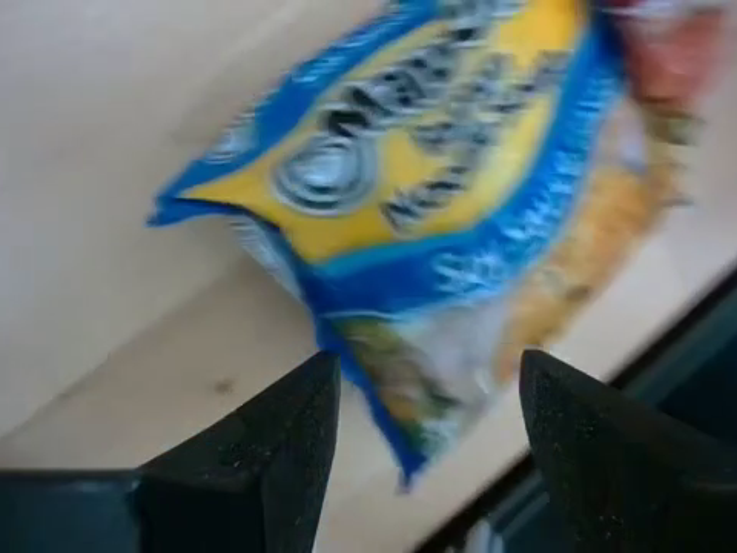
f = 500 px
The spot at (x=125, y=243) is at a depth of 12.9 cm.
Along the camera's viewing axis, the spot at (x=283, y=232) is 11.2 cm out.
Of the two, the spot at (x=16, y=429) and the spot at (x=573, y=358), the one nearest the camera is the spot at (x=16, y=429).
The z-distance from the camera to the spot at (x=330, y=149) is 11.3 cm.
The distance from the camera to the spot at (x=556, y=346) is 19.4 cm.
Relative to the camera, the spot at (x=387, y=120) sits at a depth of 11.6 cm.
